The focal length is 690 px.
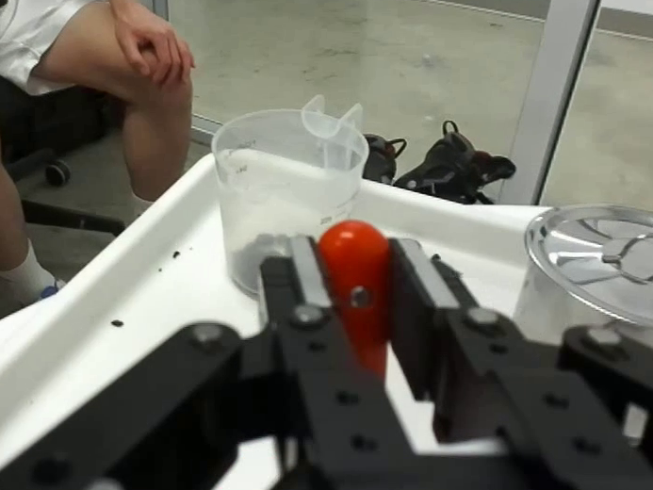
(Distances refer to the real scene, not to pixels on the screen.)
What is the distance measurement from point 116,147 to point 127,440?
1.832 m

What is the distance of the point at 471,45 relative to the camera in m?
2.714

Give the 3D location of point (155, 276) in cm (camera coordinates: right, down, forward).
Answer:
(-9.9, 1.9, 39.2)

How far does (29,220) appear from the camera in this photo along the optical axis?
4.547 feet

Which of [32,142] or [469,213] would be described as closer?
[469,213]

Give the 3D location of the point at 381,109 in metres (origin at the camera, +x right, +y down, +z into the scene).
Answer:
(0.169, -0.433, 2.237)

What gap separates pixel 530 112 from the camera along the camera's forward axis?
1614 millimetres

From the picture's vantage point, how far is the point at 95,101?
1777 mm

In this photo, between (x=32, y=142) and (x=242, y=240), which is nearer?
(x=242, y=240)

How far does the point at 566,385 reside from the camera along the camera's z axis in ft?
0.363

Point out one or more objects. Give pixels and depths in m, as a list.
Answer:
- spoon (356,249): 0.163 m

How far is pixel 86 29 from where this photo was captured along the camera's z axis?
3.495ft

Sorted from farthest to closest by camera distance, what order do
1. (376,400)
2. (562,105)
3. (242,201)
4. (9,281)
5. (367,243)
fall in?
(562,105) > (9,281) > (242,201) > (367,243) > (376,400)

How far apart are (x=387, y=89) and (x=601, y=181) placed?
2.363ft

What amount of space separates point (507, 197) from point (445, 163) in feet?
0.657

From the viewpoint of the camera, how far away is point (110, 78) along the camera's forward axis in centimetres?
109.0

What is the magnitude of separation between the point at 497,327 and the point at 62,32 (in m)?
1.105

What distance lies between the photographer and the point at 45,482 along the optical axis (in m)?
0.085
